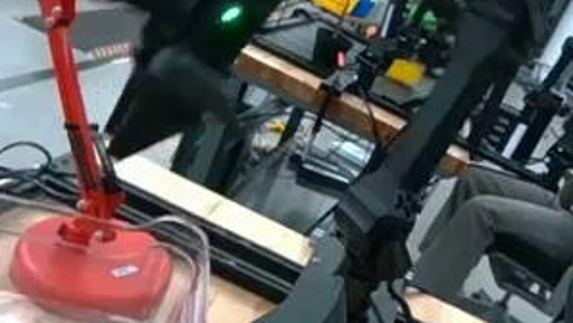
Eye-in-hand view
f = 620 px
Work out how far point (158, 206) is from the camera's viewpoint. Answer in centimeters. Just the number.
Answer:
82.1
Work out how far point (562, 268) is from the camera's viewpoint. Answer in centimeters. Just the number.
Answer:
199.6
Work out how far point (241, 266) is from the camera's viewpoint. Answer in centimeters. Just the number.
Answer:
76.8
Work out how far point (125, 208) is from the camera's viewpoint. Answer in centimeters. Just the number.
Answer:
79.8
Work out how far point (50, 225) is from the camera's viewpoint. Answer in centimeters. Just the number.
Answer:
68.7
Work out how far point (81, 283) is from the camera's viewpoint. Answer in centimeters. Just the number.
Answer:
62.5
